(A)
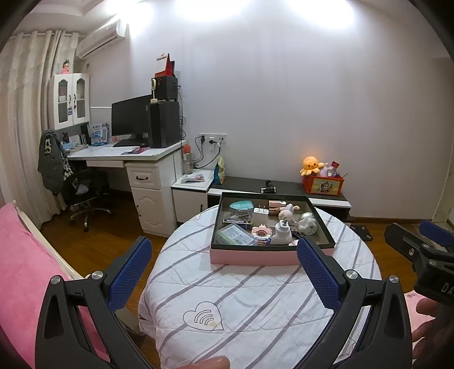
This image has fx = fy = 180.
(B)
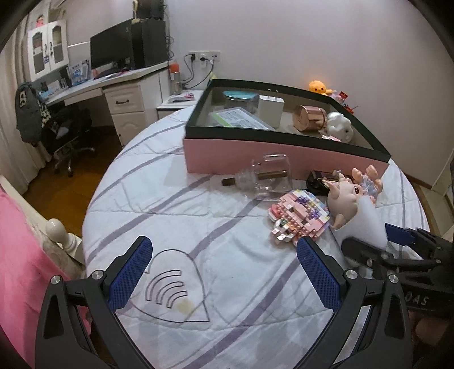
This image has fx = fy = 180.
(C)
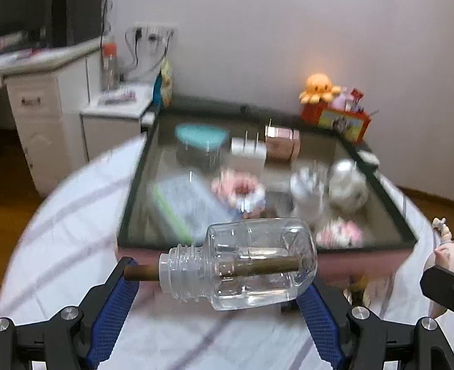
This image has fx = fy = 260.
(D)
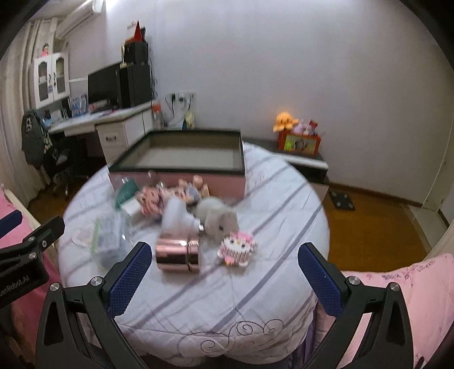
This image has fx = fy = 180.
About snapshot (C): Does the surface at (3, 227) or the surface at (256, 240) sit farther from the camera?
surface at (3, 227)
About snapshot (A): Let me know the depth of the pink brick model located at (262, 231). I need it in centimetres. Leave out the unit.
41.8
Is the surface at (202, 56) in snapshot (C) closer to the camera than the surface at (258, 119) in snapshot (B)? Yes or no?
No.
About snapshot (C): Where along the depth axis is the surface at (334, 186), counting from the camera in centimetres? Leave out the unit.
30.0
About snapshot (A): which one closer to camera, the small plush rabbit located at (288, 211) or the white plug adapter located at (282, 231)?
white plug adapter
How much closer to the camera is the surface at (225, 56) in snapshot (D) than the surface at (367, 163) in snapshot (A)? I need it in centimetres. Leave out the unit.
20.3
